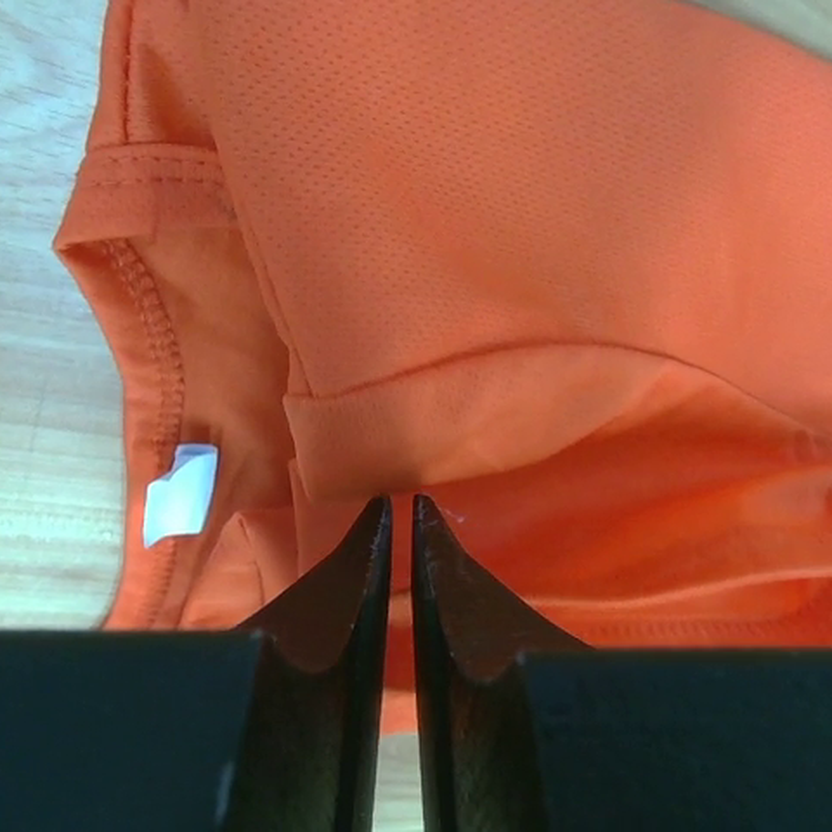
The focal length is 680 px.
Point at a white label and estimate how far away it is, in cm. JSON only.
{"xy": [179, 498], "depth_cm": 15.9}
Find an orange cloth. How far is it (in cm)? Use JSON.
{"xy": [588, 273], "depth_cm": 15.2}
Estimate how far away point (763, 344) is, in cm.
17.9
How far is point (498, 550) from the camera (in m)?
0.174
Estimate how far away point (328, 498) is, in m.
0.154
